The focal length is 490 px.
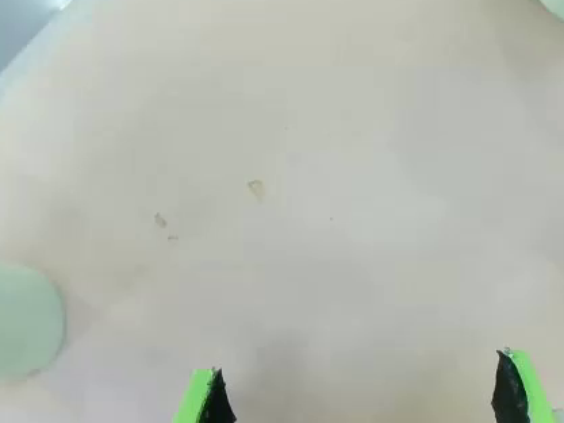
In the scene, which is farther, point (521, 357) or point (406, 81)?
point (406, 81)

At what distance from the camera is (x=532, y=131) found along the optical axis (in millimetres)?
230

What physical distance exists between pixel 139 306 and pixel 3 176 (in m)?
0.153

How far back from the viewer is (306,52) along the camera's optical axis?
271 millimetres

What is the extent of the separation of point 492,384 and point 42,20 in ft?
6.181

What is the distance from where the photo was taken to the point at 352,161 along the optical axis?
0.832ft

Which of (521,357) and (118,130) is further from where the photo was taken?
(118,130)

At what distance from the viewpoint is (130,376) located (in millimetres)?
268

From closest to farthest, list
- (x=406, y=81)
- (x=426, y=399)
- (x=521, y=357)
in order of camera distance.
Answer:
(x=521, y=357), (x=426, y=399), (x=406, y=81)

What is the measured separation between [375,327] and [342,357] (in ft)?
0.074

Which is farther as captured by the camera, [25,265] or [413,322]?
[25,265]

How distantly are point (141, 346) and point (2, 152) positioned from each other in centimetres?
18.5

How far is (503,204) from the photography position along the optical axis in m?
0.229

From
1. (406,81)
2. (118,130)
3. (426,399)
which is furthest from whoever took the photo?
(118,130)

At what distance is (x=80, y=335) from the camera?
28.0 centimetres

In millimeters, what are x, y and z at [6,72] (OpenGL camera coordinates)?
(-1046, 528, -1605)

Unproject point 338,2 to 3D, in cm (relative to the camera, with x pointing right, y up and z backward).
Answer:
(3.2, 12.4, -27.1)

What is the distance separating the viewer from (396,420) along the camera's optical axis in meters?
0.227

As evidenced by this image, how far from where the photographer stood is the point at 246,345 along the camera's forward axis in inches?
9.94

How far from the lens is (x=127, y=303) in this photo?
27.5 centimetres

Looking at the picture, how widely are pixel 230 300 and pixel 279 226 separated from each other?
0.048m

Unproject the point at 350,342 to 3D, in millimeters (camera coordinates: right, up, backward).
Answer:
(34, -66, -239)

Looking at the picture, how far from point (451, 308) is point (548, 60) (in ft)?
0.480
